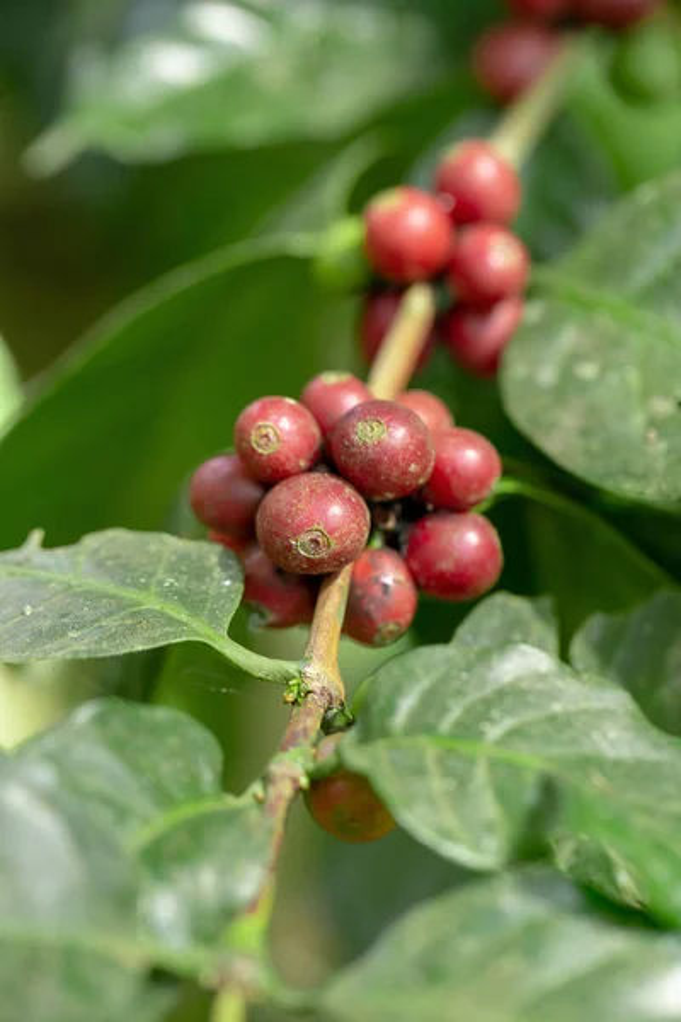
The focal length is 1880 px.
Question: distance the coffee cherry at column 312, row 523 and the cluster of coffee cherries at column 353, row 503
Answer in millimeters.
Answer: 7

Question: Any idea how far the spot at pixel column 470, row 326 is from the spot at pixel column 295, row 769? Answer in millimeters.
Answer: 110

Question: So how far away from us is the coffee cherry at column 312, row 523 in this picture? Answer in millimeters.
Answer: 229

Question: How far back from the lens is the spot at pixel column 392, row 876? Answer in millimeters.
Answer: 343

Question: Give me the depth of the cluster of coffee cherries at column 353, row 503. Answer in millimeters.
Answer: 233

Question: Give the depth of the spot at pixel column 470, row 326 relative to the camera. Answer in millimeters.
Answer: 301

